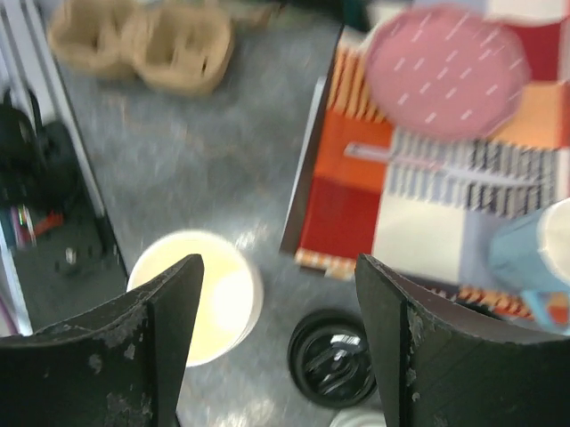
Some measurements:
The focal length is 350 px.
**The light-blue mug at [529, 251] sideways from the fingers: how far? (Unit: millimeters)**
216 millimetres to the right

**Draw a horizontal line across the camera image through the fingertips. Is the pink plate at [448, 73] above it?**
yes

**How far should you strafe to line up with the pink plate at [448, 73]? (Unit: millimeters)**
215 millimetres to the right

